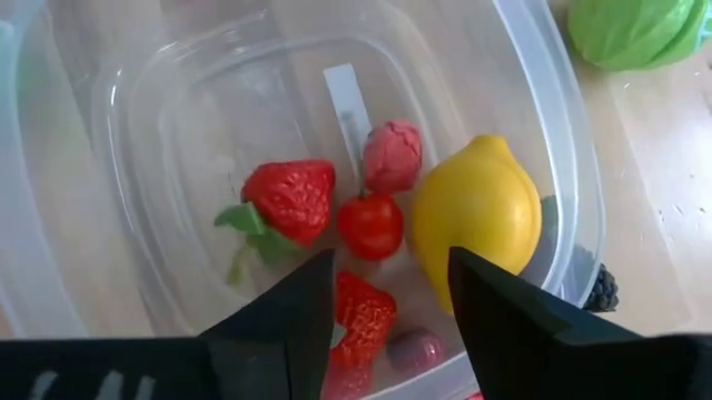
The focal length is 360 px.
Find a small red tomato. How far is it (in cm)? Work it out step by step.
Pixel: (371, 226)
Endpoints: (357, 197), (387, 257)
Size in the image = √((387 - 357)² + (257 - 197)²) = 67 px
Real size ≈ 2.4 cm
Distance = focal length · real size / size in the image = 360 · 2.4 / 67 = 12.9 cm
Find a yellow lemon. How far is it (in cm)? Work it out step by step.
Pixel: (473, 217)
Endpoints: (417, 254), (533, 183)
Size in the image = √((533 - 417)² + (254 - 183)²) = 136 px
Real size ≈ 4.5 cm
Distance = focal length · real size / size in the image = 360 · 4.5 / 136 = 11.9 cm
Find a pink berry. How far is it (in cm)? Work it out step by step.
Pixel: (392, 156)
Endpoints: (392, 120), (392, 193)
Size in the image = 193 - 120 = 73 px
Real size ≈ 2.7 cm
Distance = focal length · real size / size in the image = 360 · 2.7 / 73 = 13.3 cm
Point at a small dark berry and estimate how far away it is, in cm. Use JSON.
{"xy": [602, 290], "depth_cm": 14.1}
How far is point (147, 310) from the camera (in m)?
0.143
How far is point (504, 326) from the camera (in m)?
0.072
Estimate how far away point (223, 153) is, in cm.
14.9
